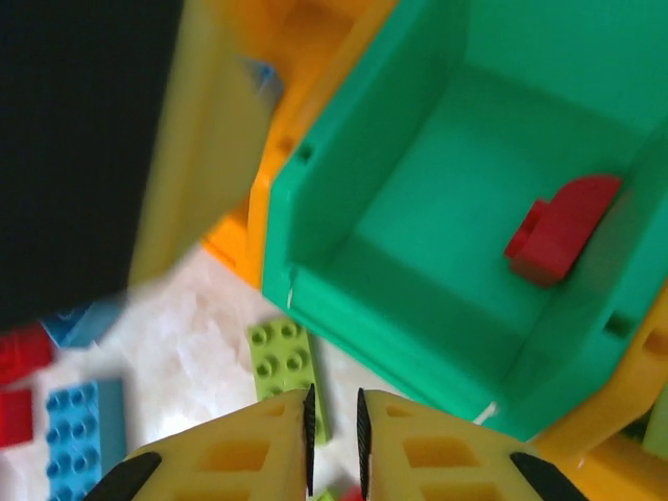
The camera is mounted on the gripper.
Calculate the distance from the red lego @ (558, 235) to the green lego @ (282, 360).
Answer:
5.4 inches
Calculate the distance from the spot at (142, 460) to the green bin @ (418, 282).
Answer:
6.3 inches
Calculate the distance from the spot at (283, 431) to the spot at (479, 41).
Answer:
8.6 inches
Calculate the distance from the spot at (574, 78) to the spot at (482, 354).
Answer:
5.5 inches
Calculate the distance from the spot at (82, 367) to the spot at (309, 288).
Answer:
6.5 inches
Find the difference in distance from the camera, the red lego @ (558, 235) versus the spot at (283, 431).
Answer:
3.8 inches
